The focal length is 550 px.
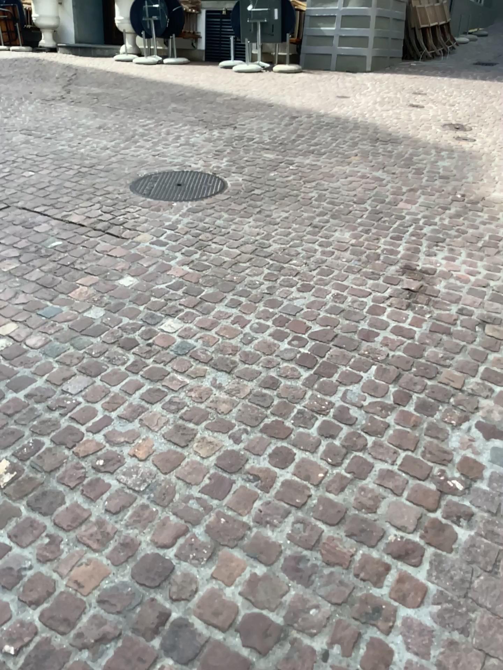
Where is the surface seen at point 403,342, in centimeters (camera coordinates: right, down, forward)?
(68, 7, 245)

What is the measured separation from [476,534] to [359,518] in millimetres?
347

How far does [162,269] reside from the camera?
2.98 metres

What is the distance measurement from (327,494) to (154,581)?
58cm

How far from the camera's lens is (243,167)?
452 centimetres

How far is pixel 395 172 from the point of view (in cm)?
453

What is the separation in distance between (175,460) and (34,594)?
1.86 feet

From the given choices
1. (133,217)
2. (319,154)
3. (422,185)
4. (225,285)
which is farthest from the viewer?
(319,154)

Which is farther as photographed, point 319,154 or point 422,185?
point 319,154

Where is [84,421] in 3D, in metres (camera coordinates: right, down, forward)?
(-0.60, 0.34, 1.99)

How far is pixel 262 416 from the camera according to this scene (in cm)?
204

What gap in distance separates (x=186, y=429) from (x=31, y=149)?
3.97m

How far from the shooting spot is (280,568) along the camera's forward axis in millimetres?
1519

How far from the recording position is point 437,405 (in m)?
2.10

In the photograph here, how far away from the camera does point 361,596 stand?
1457mm

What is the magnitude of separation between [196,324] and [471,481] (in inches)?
52.1

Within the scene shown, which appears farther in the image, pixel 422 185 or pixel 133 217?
pixel 422 185

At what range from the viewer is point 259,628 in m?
1.37

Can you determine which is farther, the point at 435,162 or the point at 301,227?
the point at 435,162

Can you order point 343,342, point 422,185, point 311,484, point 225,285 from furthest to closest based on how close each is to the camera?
point 422,185 > point 225,285 > point 343,342 > point 311,484

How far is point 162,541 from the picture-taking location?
62.2 inches

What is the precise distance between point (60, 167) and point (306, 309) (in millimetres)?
2851

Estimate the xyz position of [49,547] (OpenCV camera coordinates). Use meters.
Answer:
(-0.57, 0.62, 1.56)
